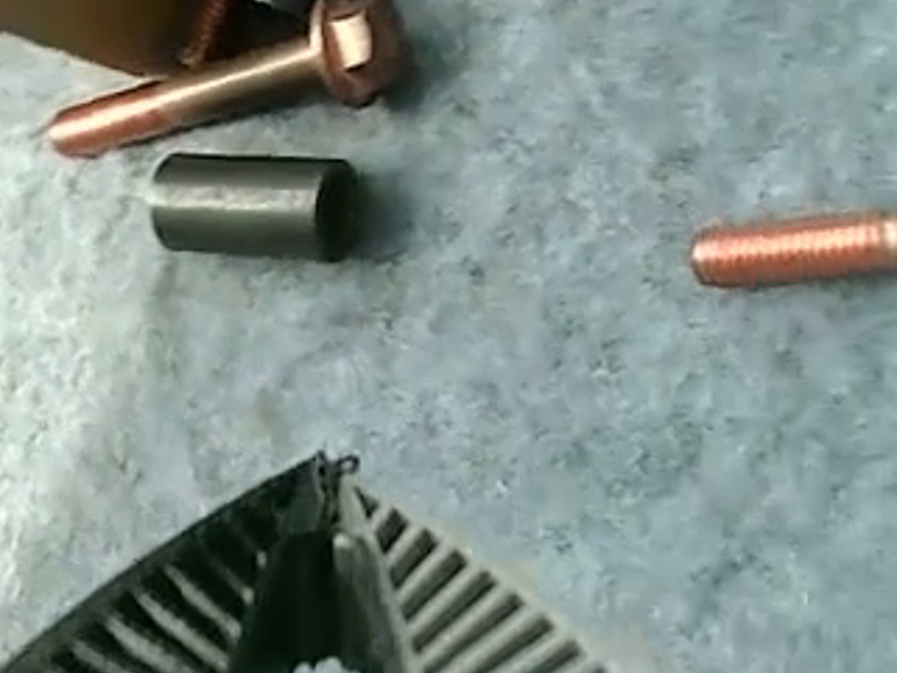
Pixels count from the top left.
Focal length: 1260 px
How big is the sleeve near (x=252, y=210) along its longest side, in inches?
About 1.5 inches.
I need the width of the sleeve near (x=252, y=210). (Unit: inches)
About 0.7 inches.
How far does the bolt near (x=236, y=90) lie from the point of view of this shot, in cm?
About 22.4 centimetres.
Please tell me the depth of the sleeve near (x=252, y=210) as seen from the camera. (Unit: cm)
About 21.4 centimetres.
